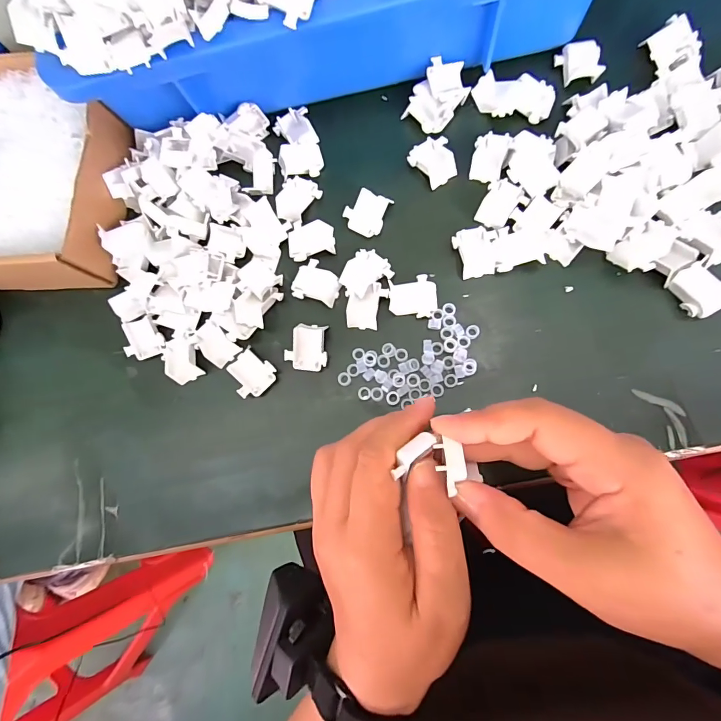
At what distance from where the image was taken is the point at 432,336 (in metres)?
0.268

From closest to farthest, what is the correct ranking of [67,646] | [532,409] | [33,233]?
1. [532,409]
2. [33,233]
3. [67,646]

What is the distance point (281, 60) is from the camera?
28.2 centimetres

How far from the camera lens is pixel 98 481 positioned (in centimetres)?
28.4

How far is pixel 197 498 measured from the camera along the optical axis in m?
0.271

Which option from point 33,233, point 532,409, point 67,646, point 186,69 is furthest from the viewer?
point 67,646

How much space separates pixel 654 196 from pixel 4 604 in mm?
845

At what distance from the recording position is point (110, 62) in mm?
233

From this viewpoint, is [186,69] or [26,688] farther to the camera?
[26,688]

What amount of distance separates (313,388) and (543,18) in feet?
0.975

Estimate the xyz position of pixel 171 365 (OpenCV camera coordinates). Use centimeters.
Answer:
(-13.7, 0.3, 28.4)

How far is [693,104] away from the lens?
0.854 feet

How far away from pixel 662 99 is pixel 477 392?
232 mm

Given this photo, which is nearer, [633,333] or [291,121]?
[633,333]

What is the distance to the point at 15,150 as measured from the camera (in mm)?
295

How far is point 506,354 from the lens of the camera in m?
0.264

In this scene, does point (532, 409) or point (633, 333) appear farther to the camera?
point (633, 333)

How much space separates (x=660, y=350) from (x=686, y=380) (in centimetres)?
2.3

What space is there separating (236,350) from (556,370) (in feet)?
0.735

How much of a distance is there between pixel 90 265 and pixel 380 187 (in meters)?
0.219

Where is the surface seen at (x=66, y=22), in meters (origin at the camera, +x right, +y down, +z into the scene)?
(-0.168, -0.193, 0.225)

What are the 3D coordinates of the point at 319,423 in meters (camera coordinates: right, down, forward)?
(-0.028, 0.044, 0.271)

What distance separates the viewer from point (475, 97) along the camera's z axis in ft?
0.932
